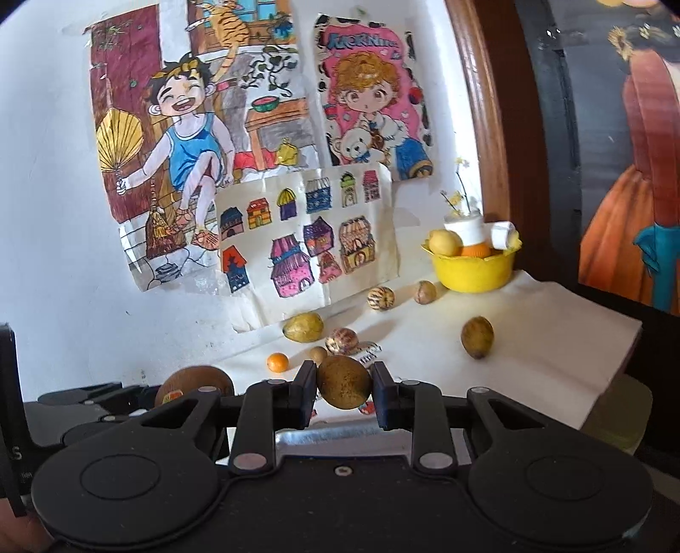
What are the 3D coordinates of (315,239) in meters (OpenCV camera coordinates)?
(-0.051, -0.100, 0.577)

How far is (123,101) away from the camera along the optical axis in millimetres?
347

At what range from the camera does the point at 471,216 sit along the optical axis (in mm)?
577

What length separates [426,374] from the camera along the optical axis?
0.441 metres

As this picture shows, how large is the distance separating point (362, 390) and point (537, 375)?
36.5 cm

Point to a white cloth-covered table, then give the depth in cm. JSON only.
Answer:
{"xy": [552, 341], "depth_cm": 43.0}

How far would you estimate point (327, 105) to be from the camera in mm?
516

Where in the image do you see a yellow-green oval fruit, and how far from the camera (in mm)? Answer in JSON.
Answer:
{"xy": [302, 326], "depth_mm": 553}

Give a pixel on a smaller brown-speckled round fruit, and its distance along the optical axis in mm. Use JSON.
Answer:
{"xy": [344, 383], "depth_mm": 131}

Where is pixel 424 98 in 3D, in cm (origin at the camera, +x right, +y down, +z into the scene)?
(18.2, -43.8, 60.0)

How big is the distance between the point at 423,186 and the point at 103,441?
2.339ft

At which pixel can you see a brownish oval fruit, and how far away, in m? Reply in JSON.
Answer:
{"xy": [477, 337], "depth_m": 0.433}

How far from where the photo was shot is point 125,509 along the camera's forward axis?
0.035 meters

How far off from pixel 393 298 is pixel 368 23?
59.1 centimetres

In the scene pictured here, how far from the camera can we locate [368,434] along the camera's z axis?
358 mm

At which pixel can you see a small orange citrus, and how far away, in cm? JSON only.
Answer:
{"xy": [278, 363], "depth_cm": 49.7}

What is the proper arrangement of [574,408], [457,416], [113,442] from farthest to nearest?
[574,408], [457,416], [113,442]

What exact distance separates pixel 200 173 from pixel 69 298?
318mm

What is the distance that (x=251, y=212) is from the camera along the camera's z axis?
507 millimetres

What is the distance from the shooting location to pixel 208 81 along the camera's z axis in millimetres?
404

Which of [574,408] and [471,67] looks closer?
[574,408]

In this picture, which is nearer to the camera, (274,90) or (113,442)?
(113,442)

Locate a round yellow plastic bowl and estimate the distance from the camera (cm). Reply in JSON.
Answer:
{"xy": [473, 269], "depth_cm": 56.4}
